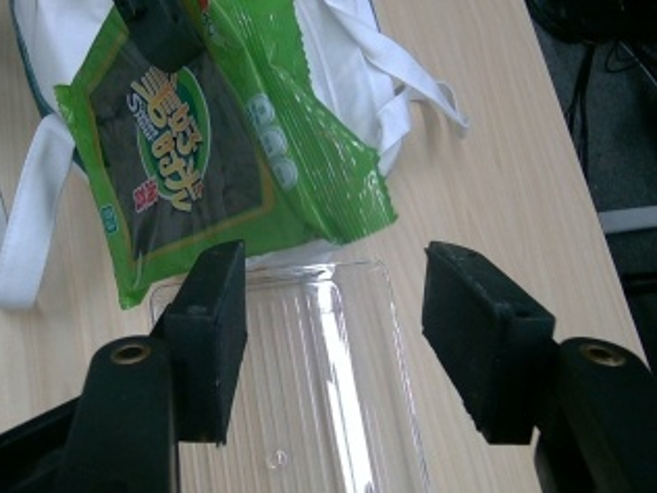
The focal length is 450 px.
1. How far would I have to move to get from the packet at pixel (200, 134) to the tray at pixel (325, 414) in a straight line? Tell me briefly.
I'd say 262 millimetres.
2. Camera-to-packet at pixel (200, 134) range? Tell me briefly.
It's 155 millimetres away.
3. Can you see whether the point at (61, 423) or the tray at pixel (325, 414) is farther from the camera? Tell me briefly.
Probably the tray at pixel (325, 414).
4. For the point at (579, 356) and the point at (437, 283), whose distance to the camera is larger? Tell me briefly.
The point at (437, 283) is further away.
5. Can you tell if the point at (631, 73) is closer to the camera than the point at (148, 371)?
no
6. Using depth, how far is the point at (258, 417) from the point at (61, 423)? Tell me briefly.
Approximately 288 millimetres.
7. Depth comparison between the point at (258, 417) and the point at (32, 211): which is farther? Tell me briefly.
The point at (258, 417) sits farther back.
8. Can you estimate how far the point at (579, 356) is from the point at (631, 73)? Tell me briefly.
I get 1948 millimetres.
